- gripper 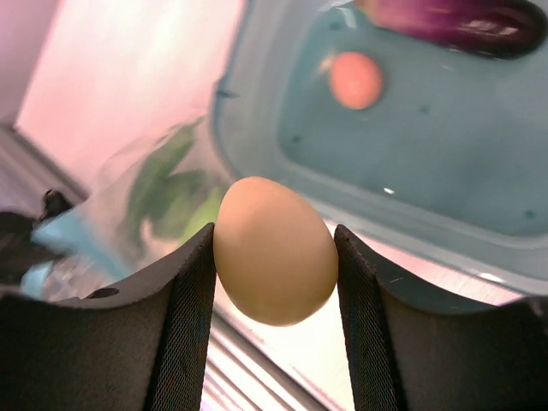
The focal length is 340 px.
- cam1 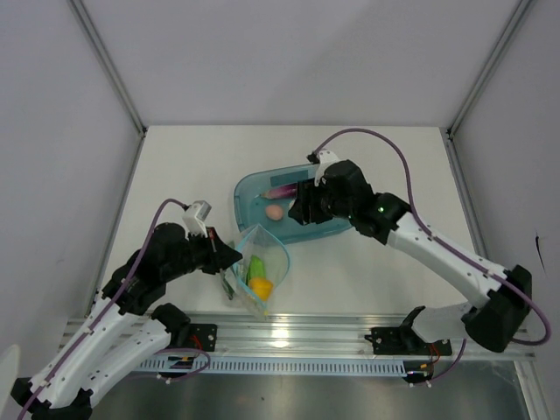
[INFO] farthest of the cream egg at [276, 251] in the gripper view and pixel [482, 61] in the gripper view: pixel [482, 61] in the gripper view
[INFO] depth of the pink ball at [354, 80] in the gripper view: 32.5 centimetres
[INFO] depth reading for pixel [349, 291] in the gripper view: 12.5 centimetres
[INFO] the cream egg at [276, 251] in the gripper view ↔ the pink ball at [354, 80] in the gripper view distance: 25.4 centimetres
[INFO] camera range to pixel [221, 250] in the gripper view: 13.8 centimetres
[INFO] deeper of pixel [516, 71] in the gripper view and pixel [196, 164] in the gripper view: pixel [196, 164] in the gripper view
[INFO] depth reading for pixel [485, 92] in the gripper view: 30.9 centimetres
